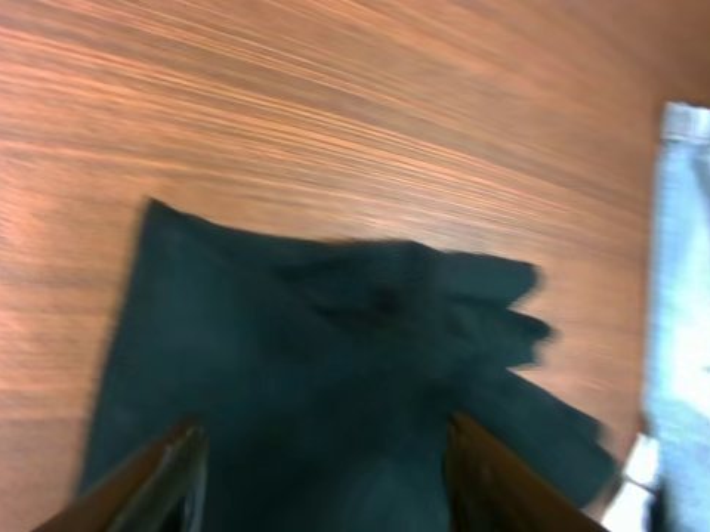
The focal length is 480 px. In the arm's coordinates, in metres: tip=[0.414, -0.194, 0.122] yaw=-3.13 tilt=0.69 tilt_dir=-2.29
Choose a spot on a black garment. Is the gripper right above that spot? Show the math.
Black garment: pixel (323, 345)
Where the gripper would land: (180, 352)
Gap right in the picture ≈ 0.072 m
Gap up in the picture ≈ -0.001 m
Picture right, in the arm's axes = (cos(yaw), sin(yaw)) = (cos(-3.13), sin(-3.13)) = (-1.000, -0.012)
Picture up, in the arm's axes = (-sin(yaw), cos(yaw)) = (0.012, -1.000)
Move = gap right × picture right + gap up × picture up = 0.072 × (-1.000, -0.012) + (-0.001) × (0.012, -1.000) = (-0.072, 0.000) m
Target = tip + move = (0.414, -0.194) + (-0.072, 0.000) = (0.342, -0.194) m
Length of the move = √((-0.072)² + 0.000²) = 0.072 m
Lined up (within 0.02 m)? 0.072 ≥ 0.02, so no
